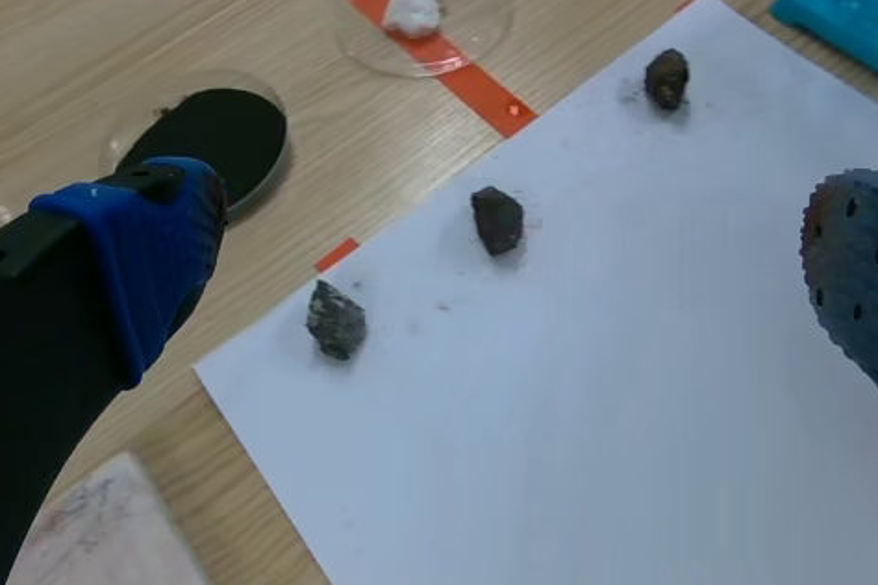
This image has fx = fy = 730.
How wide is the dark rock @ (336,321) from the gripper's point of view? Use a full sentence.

The true width of the dark rock @ (336,321) is 0.9 inches.

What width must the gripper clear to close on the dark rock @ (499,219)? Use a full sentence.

The span of the dark rock @ (499,219) from edge to edge is 0.8 inches.

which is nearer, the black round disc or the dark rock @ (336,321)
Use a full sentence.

Of the black round disc and the dark rock @ (336,321), the shallower in depth is the dark rock.

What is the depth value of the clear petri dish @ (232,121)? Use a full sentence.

The distance between the lens and the clear petri dish @ (232,121) is 13.6 inches.

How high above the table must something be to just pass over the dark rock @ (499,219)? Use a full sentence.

The top of the dark rock @ (499,219) is 0.7 inches above the table.

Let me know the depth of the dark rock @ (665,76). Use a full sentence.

The estimated depth of the dark rock @ (665,76) from the camera is 12.5 inches.

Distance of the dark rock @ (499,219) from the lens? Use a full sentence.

The depth of the dark rock @ (499,219) is 11.3 inches.

